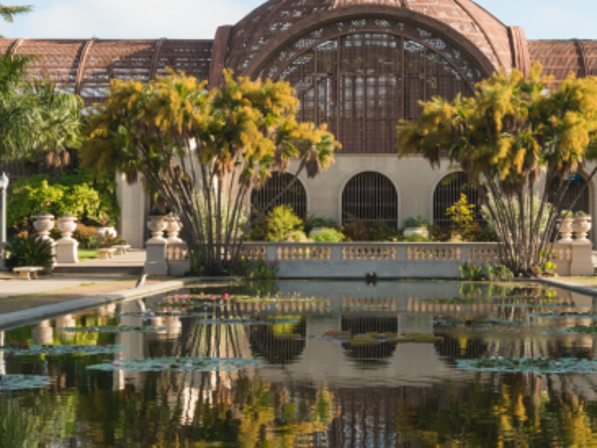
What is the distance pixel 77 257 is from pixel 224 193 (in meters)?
8.04

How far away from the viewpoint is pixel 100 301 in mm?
23792

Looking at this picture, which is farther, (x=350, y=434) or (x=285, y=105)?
(x=285, y=105)

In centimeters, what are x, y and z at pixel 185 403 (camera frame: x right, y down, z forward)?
(-99, 158, 1107)

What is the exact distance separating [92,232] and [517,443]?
38.2 m

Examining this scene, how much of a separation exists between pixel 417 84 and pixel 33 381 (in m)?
35.9

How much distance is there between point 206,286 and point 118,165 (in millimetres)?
4620

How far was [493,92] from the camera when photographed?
31739 millimetres

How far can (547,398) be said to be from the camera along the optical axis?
11.2m

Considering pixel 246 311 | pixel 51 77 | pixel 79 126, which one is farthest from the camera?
pixel 51 77

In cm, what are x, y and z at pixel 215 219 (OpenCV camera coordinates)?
(-226, -12, 3391)

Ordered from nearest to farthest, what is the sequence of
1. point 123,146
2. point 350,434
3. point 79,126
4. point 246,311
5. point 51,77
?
point 350,434 → point 246,311 → point 123,146 → point 79,126 → point 51,77

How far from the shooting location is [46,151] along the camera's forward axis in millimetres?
46360

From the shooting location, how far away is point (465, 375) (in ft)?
42.2

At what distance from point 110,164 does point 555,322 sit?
1618cm

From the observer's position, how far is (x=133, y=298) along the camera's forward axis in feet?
85.8

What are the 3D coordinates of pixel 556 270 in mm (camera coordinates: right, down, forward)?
(7382, 1335, 34838)

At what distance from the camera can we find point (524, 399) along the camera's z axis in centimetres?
1109

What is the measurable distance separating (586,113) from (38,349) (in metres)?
19.6

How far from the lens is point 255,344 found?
16.3m

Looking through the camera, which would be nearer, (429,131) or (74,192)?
(429,131)

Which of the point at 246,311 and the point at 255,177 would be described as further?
the point at 255,177

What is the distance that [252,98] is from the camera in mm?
32161
